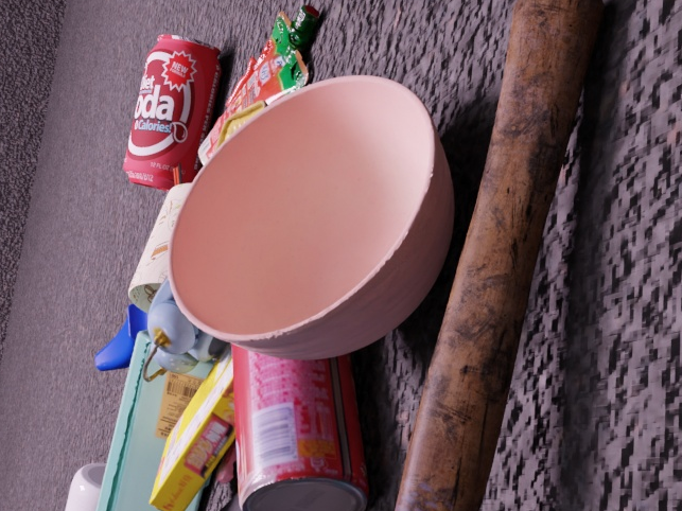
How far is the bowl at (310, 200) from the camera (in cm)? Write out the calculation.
Opposite edges: (175, 223), (453, 223)
Real span: about 13.9 cm
Span in pixels = 453 - 175 = 278 px
Focal length: about 970 px
Depth = focal length * real span / span in pixels = 970 * 13.9 / 278 = 48.5 cm
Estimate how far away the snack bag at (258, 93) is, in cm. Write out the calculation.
Opposite edges: (304, 4), (204, 166)
Real span: about 14.8 cm
Span in pixels = sqrt((304 - 204)^2 + (166 - 4)^2) = 190 px
Depth = focal length * real span / span in pixels = 970 * 14.8 / 190 = 75.6 cm
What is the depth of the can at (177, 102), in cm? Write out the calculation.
Opposite edges: (191, 39), (153, 187)
Real span: about 14.9 cm
Span in pixels = sqrt((191 - 153)^2 + (187 - 39)^2) = 153 px
Depth = focal length * real span / span in pixels = 970 * 14.9 / 153 = 94.5 cm
